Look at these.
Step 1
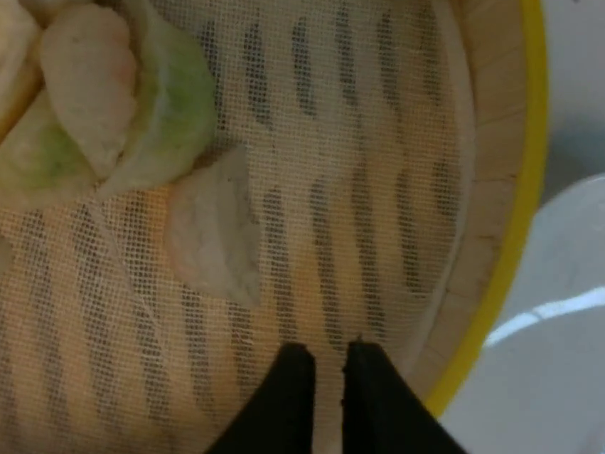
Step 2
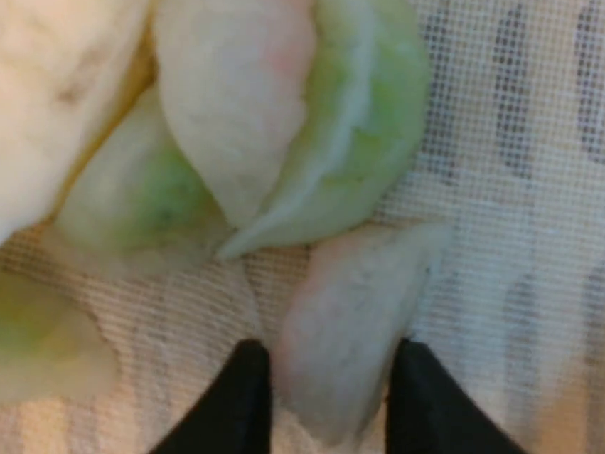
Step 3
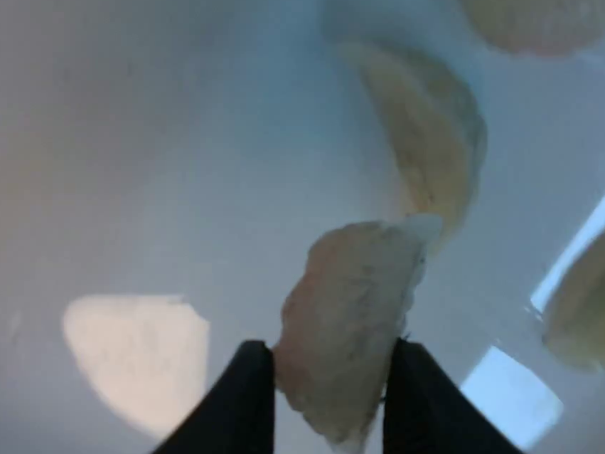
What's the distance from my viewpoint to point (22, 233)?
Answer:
15.8 centimetres.
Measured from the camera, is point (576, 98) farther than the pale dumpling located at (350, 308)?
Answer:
Yes.
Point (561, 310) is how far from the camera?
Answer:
18.6 centimetres.
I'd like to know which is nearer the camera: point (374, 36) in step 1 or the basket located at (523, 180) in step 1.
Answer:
The basket located at (523, 180) in step 1.
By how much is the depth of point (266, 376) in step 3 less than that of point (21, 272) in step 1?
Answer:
8.2 centimetres.
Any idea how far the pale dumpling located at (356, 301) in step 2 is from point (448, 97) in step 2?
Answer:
3.8 centimetres.
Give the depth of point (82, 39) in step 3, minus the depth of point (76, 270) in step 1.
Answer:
-3.1 centimetres.
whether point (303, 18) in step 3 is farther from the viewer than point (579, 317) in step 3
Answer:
No.
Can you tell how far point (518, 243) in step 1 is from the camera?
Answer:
16.3 centimetres.
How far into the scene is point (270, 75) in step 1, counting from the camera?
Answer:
19.3 centimetres.
